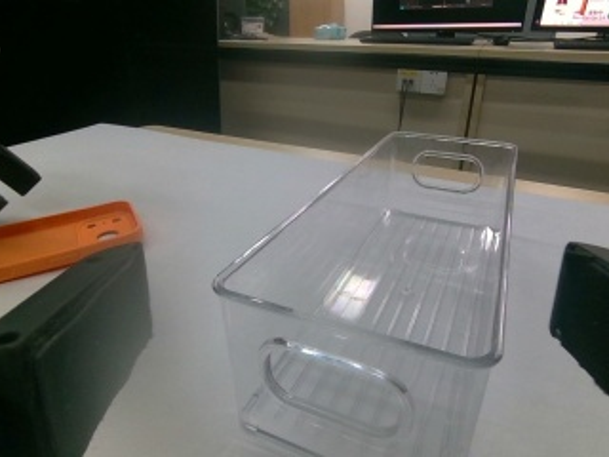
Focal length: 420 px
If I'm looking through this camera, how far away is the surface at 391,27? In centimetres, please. 178.9 centimetres
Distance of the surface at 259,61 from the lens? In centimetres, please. 163.3 centimetres
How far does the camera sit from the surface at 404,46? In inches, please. 54.9 inches
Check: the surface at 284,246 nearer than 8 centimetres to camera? no
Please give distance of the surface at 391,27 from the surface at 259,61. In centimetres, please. 61.5 centimetres
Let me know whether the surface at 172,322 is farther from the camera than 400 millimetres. no
